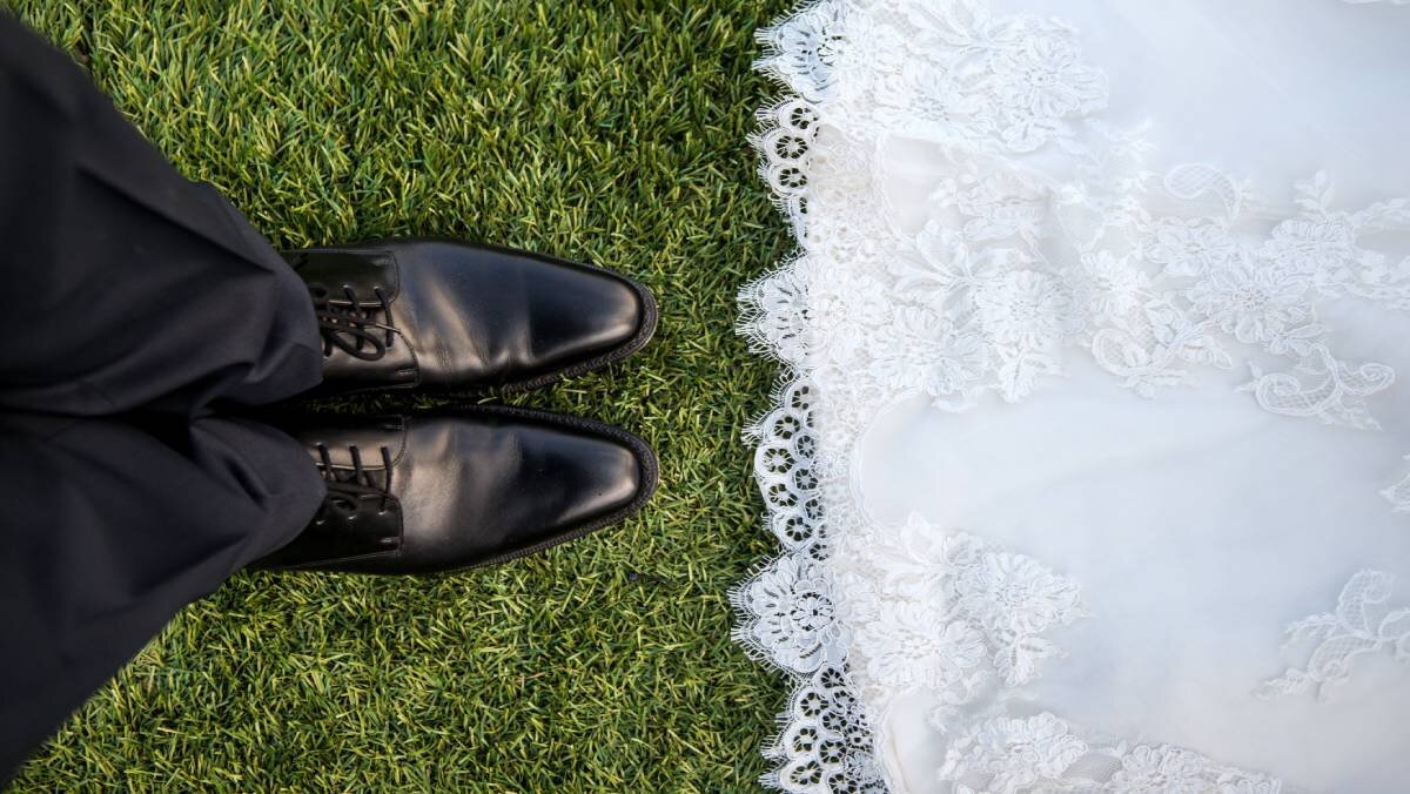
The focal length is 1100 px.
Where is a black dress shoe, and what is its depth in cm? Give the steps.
Location: (463, 489)
Edge pixels: (254, 564), (655, 465)
Apparent size = √((655 − 254)² + (564 − 465)²) = 413 px
Actual size ≈ 25.0 cm
Distance from the camera = focal length × actual size ÷ apparent size = 1100 × 25.0 ÷ 413 = 66.6 cm
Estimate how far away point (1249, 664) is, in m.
0.542
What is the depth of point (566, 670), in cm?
69.1
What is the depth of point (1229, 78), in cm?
55.6
